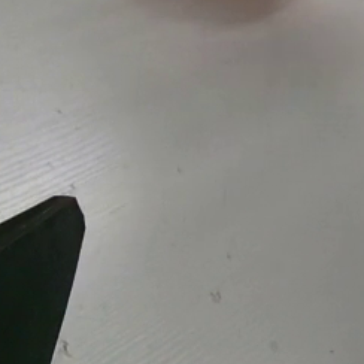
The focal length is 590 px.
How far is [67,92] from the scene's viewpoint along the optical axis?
379 mm

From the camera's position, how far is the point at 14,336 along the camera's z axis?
117mm

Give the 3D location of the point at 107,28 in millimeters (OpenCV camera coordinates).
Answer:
(-50, -106, 410)

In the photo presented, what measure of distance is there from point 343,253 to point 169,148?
13.8 centimetres

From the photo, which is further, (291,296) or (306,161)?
(306,161)

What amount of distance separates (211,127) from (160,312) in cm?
13.2

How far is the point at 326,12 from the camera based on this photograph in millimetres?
493

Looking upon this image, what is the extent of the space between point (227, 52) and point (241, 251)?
156mm

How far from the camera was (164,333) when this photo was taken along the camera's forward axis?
1.093 feet

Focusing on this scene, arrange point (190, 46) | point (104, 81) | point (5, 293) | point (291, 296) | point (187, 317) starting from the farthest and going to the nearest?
point (190, 46) → point (104, 81) → point (291, 296) → point (187, 317) → point (5, 293)

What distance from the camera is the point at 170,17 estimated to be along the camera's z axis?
0.433 meters

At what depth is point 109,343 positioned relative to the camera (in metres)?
0.322

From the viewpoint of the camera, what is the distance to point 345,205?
41.0 centimetres

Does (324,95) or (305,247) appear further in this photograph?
(324,95)

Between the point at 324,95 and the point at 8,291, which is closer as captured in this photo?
the point at 8,291

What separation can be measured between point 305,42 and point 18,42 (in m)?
0.223

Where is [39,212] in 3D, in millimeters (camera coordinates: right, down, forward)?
(-31, 6, 135)

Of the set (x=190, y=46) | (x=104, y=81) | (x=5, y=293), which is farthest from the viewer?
(x=190, y=46)

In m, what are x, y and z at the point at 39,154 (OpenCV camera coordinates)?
(-0.082, -0.017, 0.356)

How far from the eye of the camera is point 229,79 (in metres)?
0.426

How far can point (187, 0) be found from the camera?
0.445 m

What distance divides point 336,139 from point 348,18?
0.135m

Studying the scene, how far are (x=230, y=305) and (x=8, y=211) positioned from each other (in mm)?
137
